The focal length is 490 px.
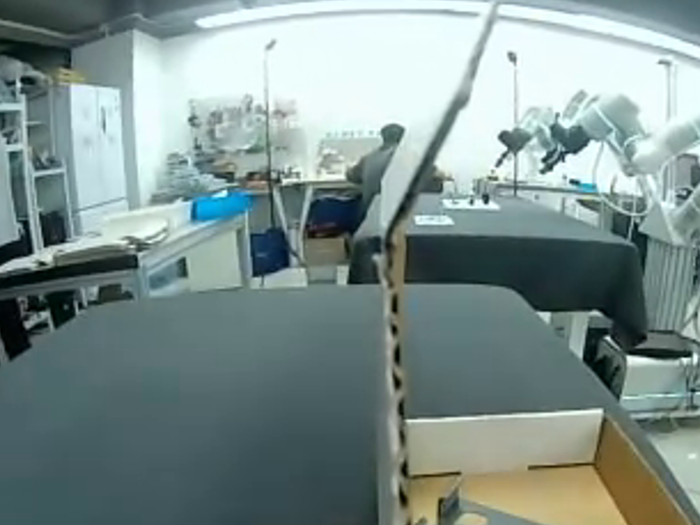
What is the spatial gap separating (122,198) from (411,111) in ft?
9.078

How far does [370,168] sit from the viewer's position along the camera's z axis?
3.911 metres

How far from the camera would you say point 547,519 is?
22.7cm

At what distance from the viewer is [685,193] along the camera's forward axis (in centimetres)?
160.9

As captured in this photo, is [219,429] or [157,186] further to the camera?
[157,186]

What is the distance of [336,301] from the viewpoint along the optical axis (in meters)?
0.660

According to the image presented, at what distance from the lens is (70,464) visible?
0.998ft

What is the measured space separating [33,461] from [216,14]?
4767 mm

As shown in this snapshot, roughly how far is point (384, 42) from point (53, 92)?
2914 millimetres

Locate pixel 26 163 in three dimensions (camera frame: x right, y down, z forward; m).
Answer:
(-2.241, -0.841, 2.814)

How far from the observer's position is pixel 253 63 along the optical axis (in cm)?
452.9

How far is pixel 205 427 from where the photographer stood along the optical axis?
1.151 feet

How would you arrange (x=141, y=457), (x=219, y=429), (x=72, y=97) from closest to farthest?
(x=141, y=457)
(x=219, y=429)
(x=72, y=97)

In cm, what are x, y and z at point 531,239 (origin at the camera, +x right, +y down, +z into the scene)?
(43.7, -7.0, 112.8)

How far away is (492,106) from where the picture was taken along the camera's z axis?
431.6cm

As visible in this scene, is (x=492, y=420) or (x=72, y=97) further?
(x=72, y=97)

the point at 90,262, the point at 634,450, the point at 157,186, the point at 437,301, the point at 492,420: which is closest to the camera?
the point at 634,450

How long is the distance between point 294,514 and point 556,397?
240 mm

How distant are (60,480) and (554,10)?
475.9cm

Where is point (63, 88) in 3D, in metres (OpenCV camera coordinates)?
(-2.224, -1.518, 3.172)

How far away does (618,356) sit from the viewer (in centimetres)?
146.0

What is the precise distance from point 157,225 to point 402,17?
12.145 feet

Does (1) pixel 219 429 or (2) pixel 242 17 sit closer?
(1) pixel 219 429
